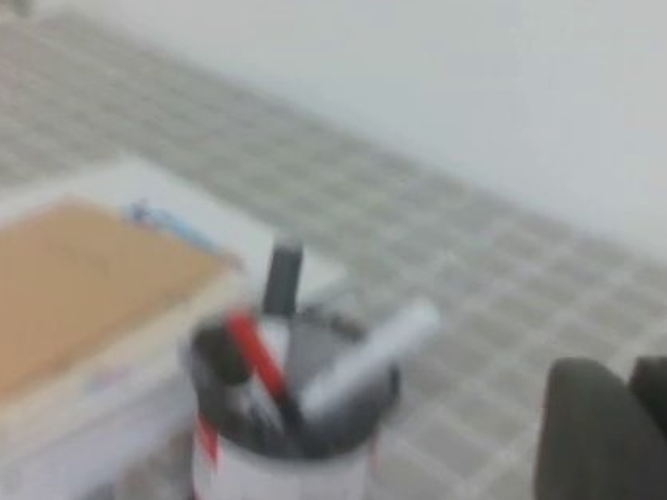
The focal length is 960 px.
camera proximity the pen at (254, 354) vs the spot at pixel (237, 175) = the pen at (254, 354)
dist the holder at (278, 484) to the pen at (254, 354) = 5.4 cm
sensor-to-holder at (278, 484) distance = 39.6 cm
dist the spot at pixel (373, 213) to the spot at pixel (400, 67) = 14.9 cm
